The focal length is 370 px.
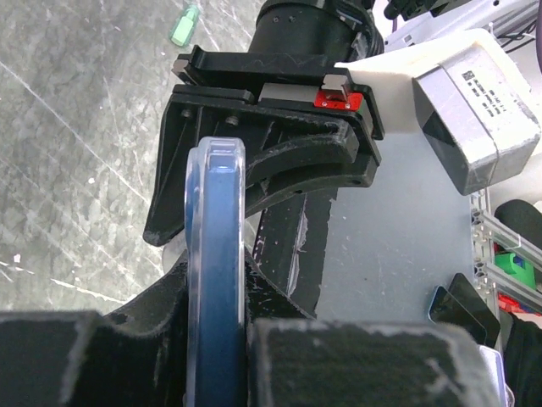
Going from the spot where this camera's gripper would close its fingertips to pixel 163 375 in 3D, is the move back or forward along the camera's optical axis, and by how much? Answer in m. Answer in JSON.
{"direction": "back", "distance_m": 0.088}

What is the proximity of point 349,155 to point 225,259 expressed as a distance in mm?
99

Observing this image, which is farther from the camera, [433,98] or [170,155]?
[170,155]

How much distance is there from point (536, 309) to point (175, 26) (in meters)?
0.98

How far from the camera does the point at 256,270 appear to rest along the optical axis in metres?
0.11

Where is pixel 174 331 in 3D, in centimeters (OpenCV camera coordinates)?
(-1.9, 2.6, 7.2)

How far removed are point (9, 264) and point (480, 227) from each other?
34.75 inches

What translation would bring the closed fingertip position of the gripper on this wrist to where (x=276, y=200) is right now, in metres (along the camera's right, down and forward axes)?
(0.023, -0.020, 0.060)

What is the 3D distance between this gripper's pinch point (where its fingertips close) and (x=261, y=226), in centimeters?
36.9

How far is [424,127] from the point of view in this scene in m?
0.15

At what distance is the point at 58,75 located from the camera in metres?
0.42

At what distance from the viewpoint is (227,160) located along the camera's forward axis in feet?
0.26

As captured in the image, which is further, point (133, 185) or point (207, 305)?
point (133, 185)

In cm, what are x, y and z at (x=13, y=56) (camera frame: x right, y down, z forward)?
(-29.7, -17.0, 39.2)

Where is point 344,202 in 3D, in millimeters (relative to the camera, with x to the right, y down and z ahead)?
(120, -2, 623)

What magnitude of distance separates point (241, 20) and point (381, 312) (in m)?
0.54

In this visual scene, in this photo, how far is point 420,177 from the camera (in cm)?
77.6

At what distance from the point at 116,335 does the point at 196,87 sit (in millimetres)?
157

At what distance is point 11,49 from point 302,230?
0.44 m

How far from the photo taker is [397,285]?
63.9 cm

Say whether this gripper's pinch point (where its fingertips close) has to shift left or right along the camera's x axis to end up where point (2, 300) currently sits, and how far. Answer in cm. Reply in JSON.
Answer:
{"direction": "left", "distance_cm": 23.5}

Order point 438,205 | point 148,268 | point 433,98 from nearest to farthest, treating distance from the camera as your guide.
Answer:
point 433,98, point 148,268, point 438,205

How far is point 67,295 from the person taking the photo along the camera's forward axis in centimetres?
35.4

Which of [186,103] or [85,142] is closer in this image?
[186,103]

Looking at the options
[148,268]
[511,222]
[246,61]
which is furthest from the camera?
[511,222]

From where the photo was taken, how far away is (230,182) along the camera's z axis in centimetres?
7.6

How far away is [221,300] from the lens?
2.67 inches
